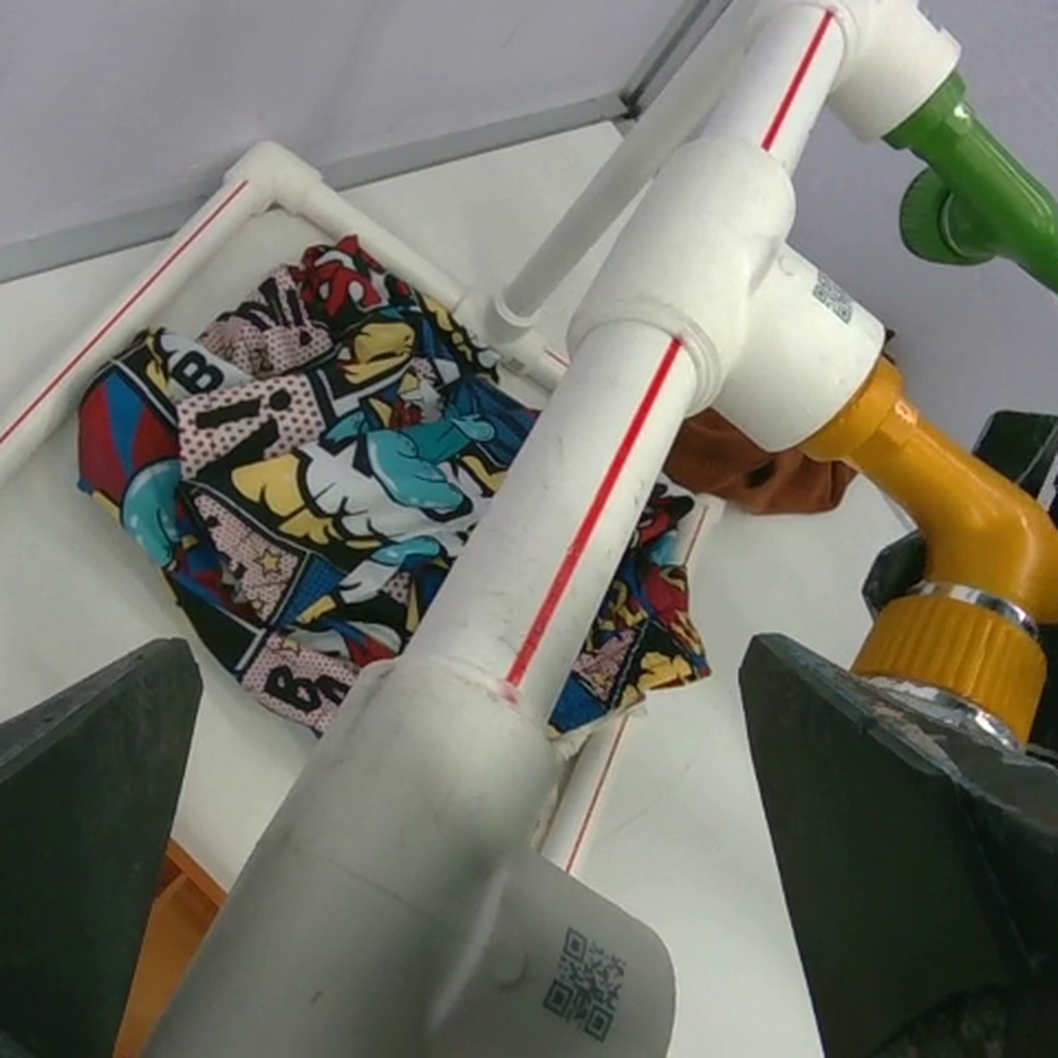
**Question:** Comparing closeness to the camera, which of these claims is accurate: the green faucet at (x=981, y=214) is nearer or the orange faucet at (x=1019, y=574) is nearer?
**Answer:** The orange faucet is nearer.

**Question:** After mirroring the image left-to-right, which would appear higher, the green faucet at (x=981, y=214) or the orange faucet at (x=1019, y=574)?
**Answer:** The green faucet.

